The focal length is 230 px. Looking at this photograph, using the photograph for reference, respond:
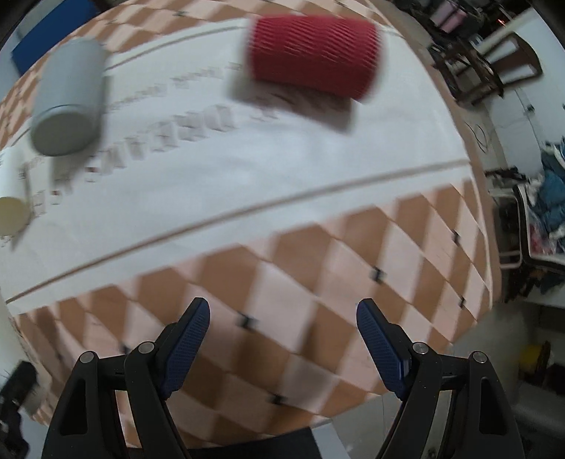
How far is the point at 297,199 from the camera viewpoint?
187 millimetres

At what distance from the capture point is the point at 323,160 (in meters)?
0.192

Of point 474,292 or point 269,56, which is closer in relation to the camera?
point 269,56

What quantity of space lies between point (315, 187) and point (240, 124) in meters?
0.086

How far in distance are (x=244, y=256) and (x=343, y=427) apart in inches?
52.18

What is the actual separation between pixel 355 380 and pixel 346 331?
6.0 cm

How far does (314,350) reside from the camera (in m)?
0.180

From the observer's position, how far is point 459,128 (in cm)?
23.0

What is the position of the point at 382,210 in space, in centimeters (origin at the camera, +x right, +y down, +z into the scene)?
(9.3, -1.9, 19.8)

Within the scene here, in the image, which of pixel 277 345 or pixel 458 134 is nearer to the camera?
pixel 277 345

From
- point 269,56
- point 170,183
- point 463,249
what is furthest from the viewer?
point 463,249

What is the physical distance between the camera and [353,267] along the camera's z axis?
0.623 feet

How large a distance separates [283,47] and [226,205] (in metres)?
0.137

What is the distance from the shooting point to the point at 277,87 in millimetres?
191

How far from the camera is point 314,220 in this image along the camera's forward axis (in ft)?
0.615

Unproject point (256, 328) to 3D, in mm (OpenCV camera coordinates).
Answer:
(-22, 81, 174)

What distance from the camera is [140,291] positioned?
162 millimetres

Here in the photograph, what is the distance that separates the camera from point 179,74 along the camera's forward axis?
0.584 feet

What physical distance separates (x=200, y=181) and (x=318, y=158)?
10.3 centimetres

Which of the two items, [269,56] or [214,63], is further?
[214,63]

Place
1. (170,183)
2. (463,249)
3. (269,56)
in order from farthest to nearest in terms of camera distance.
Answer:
(463,249) > (170,183) > (269,56)

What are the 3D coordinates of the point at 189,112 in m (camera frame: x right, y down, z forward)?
(-0.085, -0.109, 0.178)

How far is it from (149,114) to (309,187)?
16.9cm
